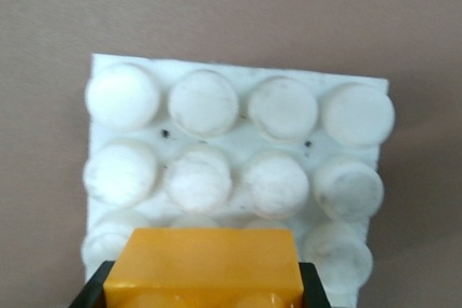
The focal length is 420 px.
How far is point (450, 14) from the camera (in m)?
0.18
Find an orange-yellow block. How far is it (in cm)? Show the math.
Location: (205, 296)
Opposite edges: (106, 302), (300, 302)
Apparent size = 300 - 106 = 194 px
Physical size ≈ 6.0 cm
Depth = focal length · physical size / apparent size = 420 · 6.0 / 194 = 13.0 cm
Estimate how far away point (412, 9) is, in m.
0.18
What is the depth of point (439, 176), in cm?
19.5
